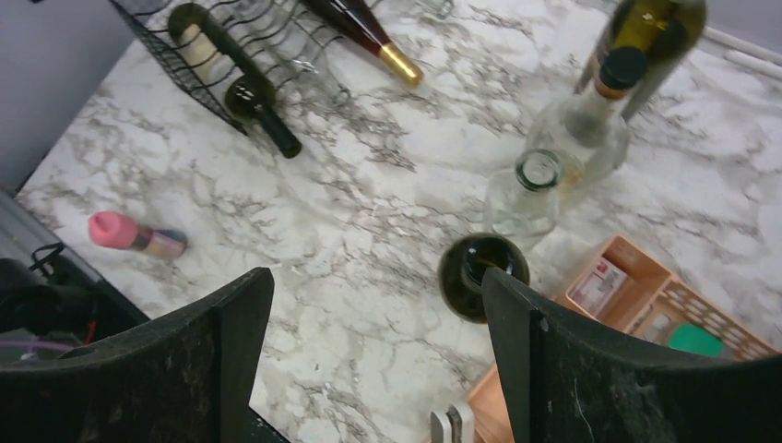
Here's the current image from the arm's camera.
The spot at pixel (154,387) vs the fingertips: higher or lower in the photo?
lower
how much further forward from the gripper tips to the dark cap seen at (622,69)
165mm
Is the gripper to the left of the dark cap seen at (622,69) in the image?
yes
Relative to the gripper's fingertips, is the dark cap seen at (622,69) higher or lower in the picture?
higher
